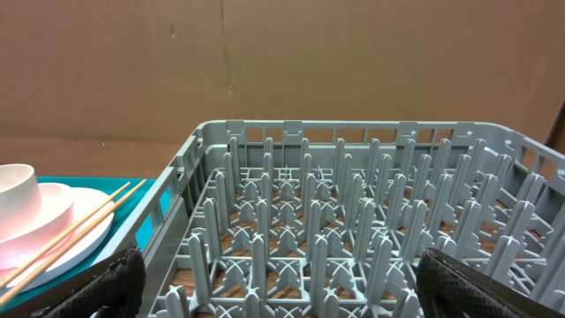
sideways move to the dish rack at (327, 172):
7.6 centimeters to the right
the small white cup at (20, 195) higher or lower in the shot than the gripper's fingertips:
higher
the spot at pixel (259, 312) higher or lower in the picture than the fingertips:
lower
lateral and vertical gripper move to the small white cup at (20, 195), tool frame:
27.3 centimeters to the left, 8.9 centimeters down
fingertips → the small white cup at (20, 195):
33.9 centimeters
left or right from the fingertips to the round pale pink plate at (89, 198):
left
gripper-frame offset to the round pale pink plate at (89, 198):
26.7 centimeters to the left, 14.5 centimeters down, 26.3 centimeters forward
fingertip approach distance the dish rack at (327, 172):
35.6 centimeters
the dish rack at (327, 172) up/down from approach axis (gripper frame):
15.1 centimeters down
